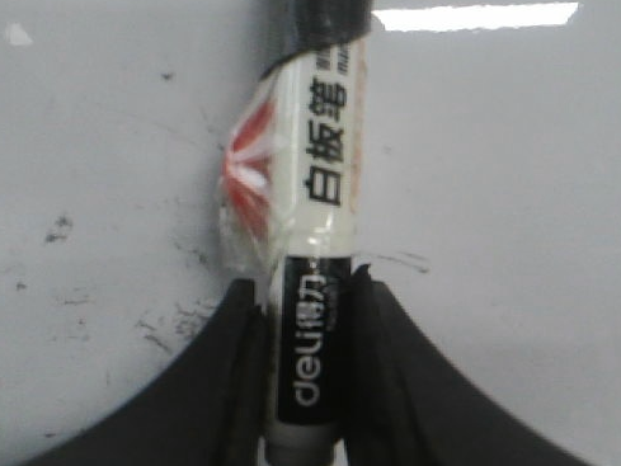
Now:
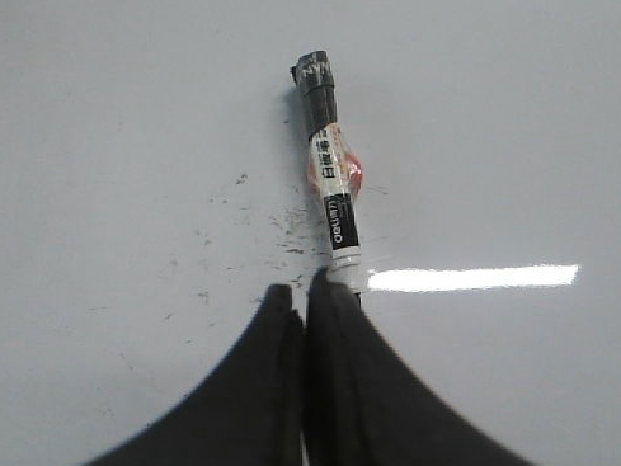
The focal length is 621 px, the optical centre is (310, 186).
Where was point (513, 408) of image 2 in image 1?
out of view
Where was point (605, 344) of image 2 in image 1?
out of view
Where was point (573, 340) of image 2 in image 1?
out of view
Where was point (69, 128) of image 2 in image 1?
out of view
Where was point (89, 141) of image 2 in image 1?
out of view
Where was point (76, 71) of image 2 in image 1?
out of view
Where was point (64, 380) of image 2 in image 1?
out of view
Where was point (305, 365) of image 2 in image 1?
on the gripper
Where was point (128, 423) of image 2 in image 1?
out of view
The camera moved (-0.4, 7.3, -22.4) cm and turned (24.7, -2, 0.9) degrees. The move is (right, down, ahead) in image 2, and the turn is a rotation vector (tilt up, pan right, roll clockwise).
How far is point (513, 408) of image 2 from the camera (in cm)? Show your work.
Match in image 1: out of view, so can't triangulate
Estimated depth ~ 31.7 cm
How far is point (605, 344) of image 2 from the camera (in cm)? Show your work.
Match in image 1: out of view, so can't triangulate
Estimated depth ~ 32.2 cm
